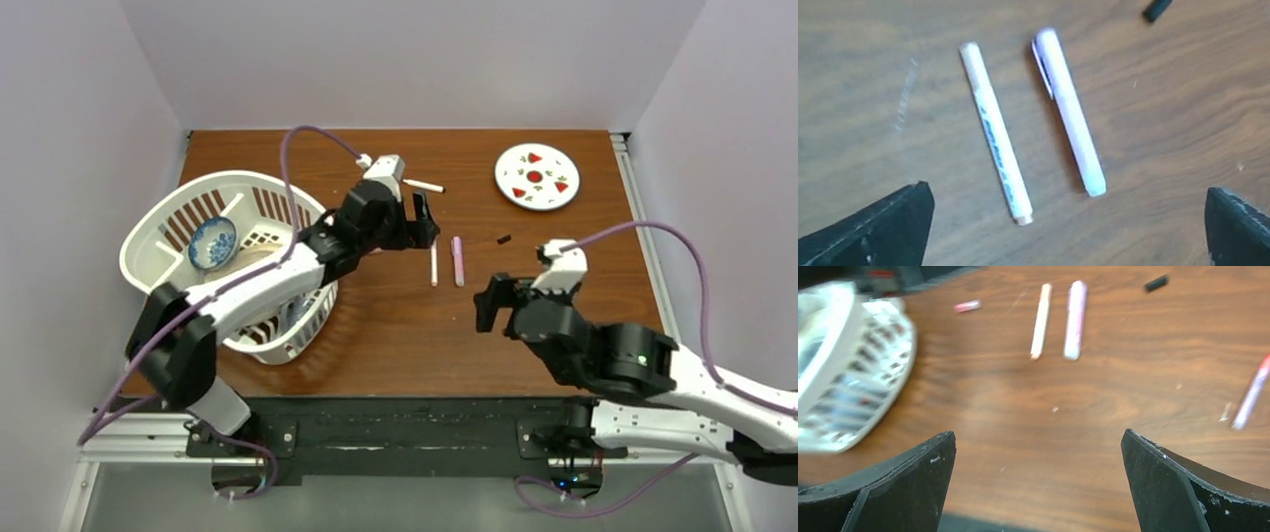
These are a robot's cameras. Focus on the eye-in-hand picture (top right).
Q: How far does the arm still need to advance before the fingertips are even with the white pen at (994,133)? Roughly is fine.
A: 13 cm in the pointing direction.
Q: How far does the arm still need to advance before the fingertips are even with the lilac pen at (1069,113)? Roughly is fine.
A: 15 cm in the pointing direction.
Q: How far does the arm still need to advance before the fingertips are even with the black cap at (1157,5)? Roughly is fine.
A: 25 cm in the pointing direction.
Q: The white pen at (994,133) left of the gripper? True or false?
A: true
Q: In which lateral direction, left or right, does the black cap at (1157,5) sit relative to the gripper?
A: Easy: right.
